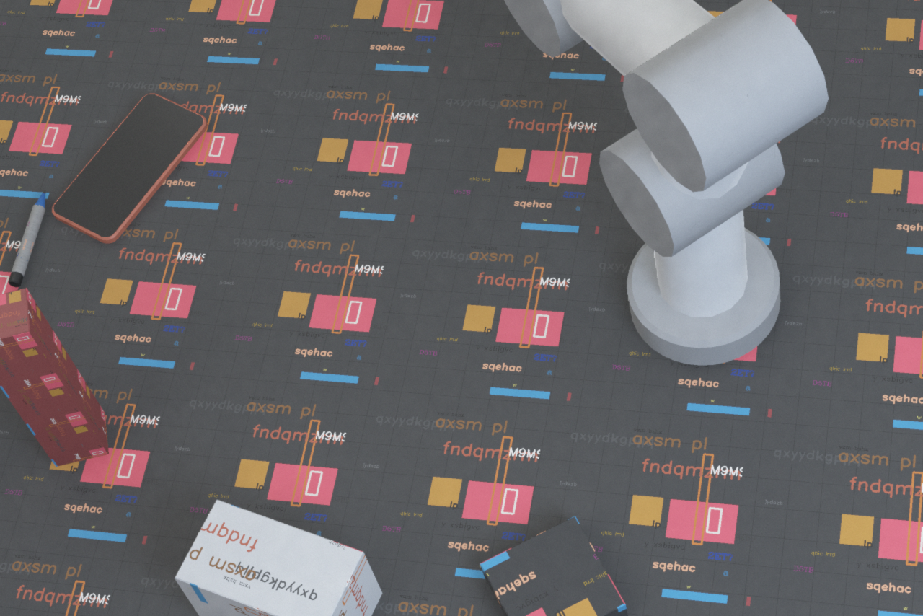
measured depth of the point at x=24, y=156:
1.81 m.
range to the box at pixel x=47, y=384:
1.54 m.
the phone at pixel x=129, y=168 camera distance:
1.78 m.
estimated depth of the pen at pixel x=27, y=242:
1.75 m.
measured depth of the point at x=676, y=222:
1.43 m.
